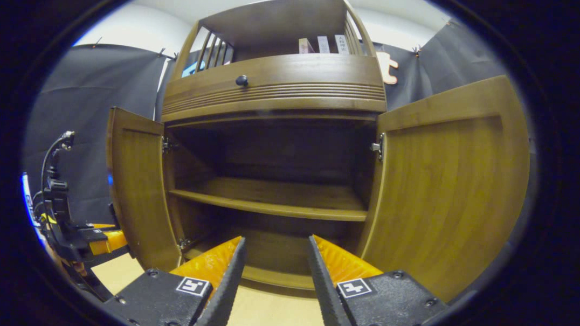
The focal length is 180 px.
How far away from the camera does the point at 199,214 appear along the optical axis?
573mm

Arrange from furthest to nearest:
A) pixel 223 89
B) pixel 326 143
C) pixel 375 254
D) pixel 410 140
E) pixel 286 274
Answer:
pixel 326 143, pixel 286 274, pixel 223 89, pixel 375 254, pixel 410 140

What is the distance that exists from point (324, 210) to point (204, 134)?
1.731ft

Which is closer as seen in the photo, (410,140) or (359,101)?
(410,140)

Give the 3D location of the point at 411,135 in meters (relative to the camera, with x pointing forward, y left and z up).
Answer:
(0.194, -0.169, 0.045)

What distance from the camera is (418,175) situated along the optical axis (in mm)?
176

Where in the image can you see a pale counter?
(261, 318)

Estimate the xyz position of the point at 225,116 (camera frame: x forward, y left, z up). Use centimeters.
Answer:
(35.4, 14.3, 11.9)

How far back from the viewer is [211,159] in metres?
0.66

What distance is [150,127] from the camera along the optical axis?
1.113 feet

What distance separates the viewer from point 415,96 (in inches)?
33.60

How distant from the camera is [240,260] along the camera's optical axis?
0.11 m

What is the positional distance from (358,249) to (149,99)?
1756 millimetres

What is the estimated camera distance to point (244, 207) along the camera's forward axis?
390 millimetres

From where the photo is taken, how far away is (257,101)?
1.056ft

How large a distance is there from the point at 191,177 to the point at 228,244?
20.01 inches

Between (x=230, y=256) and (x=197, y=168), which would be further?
(x=197, y=168)

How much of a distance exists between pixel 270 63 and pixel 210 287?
1.350 feet
